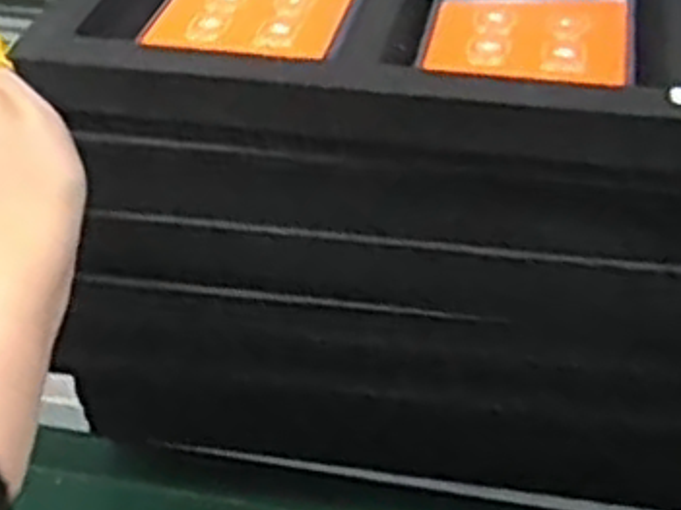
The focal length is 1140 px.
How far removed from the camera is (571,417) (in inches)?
18.74

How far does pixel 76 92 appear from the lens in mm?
417

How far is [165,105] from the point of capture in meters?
0.41

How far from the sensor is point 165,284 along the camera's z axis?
45.8cm

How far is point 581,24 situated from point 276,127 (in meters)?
0.13

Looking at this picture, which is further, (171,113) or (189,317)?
(189,317)

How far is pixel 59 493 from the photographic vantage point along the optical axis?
0.55m

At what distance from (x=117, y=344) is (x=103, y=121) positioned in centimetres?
10.8

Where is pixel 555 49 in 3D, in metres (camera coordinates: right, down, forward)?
(0.081, -0.078, 0.439)

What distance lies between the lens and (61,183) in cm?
39.5

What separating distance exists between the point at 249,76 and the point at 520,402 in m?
0.18

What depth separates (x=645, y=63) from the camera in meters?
0.44

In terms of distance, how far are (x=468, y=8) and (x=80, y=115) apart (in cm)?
16.1

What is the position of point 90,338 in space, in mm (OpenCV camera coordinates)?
(-107, 36, 483)

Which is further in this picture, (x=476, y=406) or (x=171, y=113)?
(x=476, y=406)

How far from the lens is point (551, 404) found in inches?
18.63

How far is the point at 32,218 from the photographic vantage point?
15.22 inches

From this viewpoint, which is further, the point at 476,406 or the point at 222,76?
the point at 476,406

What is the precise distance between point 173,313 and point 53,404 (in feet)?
0.45

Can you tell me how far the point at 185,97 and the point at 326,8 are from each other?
0.09 metres

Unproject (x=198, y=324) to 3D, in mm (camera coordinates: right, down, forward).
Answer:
(-59, 29, 470)
